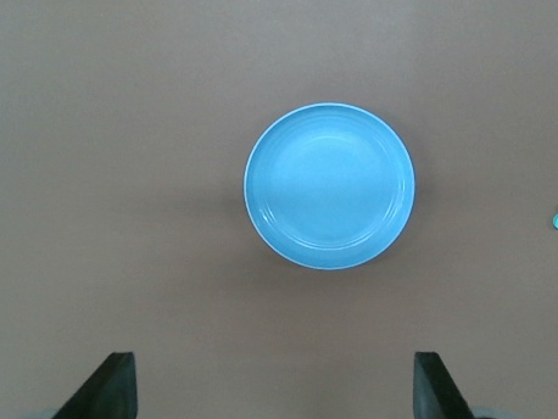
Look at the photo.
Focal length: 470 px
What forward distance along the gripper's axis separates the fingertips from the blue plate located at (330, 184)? About 15.7 in.
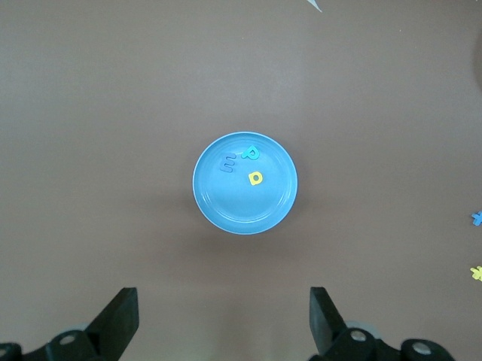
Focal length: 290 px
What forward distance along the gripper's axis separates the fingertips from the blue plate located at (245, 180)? About 15.9 in.
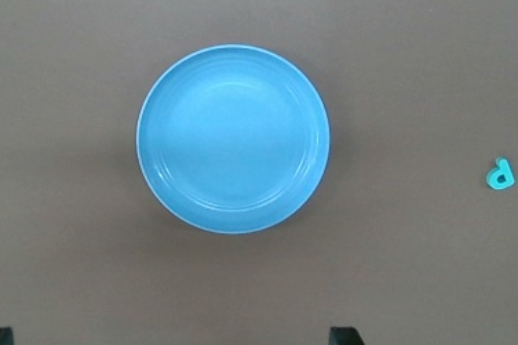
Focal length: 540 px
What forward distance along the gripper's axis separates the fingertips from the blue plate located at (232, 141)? About 15.7 in.
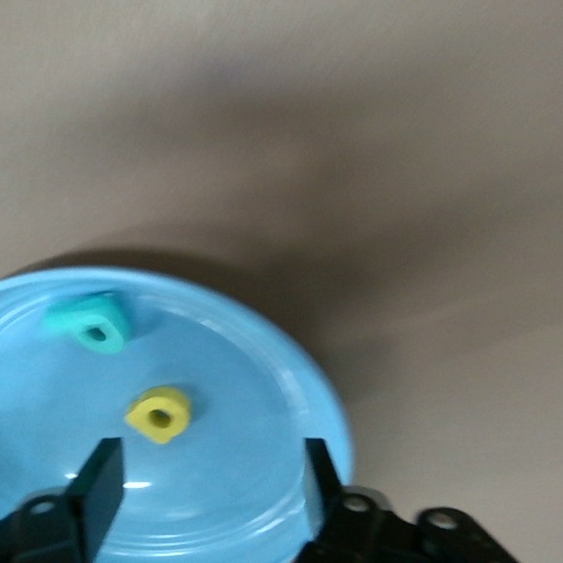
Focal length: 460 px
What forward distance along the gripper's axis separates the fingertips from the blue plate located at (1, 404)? About 1.4 in.
